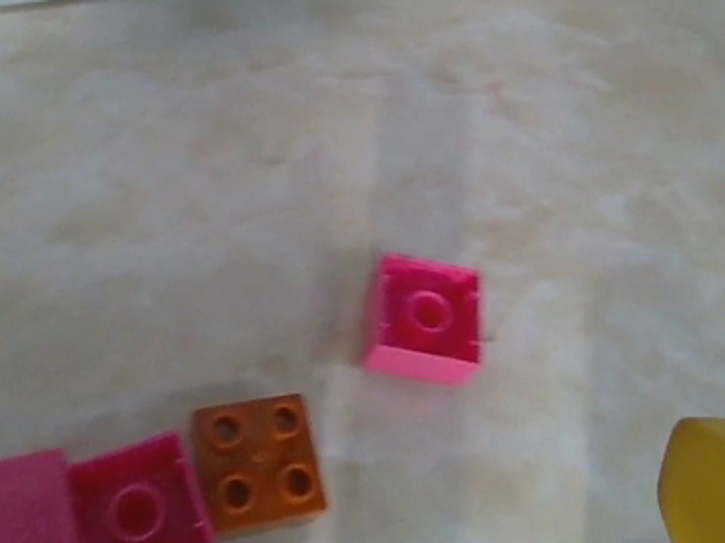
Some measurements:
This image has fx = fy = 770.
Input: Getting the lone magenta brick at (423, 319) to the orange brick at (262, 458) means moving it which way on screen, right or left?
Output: Left
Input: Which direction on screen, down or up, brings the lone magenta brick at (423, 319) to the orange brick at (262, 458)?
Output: Down
